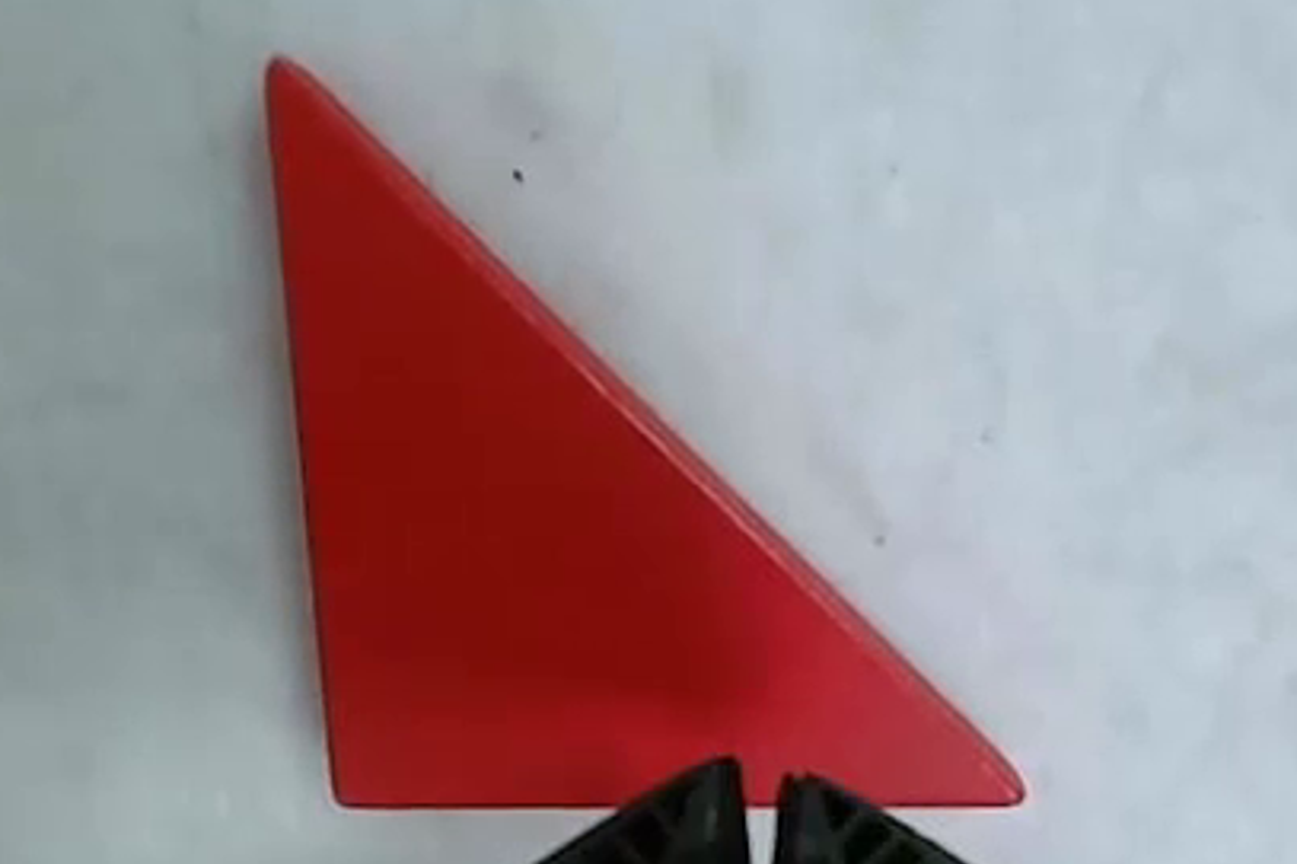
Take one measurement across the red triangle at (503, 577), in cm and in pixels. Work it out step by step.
Actual size ≈ 4.8 cm
Edge pixels: (329, 755), (659, 419)
Size in pixels = √((659 - 329)² + (755 - 419)²) = 471 px
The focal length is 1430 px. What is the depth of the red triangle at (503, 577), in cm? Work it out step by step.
Distance = focal length · actual size / size in pixels = 1430 · 4.8 / 471 = 14.6 cm
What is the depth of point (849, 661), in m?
0.14
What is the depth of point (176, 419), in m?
0.14
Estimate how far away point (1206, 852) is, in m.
0.15
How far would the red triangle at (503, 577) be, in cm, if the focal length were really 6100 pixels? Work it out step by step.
Distance = focal length · actual size / size in pixels = 6100 · 4.8 / 471 = 62.2 cm
